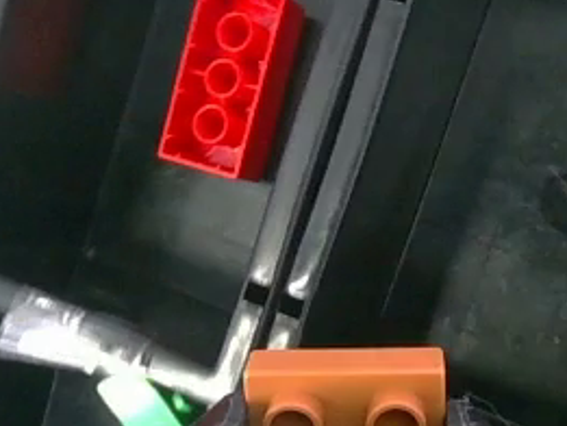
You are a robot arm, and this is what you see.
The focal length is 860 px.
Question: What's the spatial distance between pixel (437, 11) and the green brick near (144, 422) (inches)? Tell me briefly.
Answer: About 6.8 inches, straight-line.

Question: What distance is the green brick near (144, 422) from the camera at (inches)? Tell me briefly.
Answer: 12.0 inches or so.

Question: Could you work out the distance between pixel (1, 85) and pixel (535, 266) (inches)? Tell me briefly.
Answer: About 7.1 inches.

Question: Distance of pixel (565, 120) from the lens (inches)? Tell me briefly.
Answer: Estimated at 11.1 inches.

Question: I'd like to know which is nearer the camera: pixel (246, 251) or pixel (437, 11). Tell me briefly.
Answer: I'd say pixel (437, 11).

